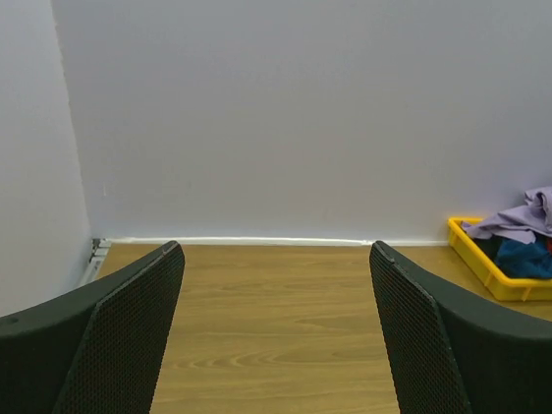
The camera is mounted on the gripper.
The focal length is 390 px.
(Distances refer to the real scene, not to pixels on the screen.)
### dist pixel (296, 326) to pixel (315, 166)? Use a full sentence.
The actual distance between pixel (296, 326) and pixel (315, 166) is close to 0.343 m.

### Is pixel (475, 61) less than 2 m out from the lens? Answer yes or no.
yes

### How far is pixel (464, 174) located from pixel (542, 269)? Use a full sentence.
The real-world distance between pixel (464, 174) and pixel (542, 269) is approximately 0.263 m.

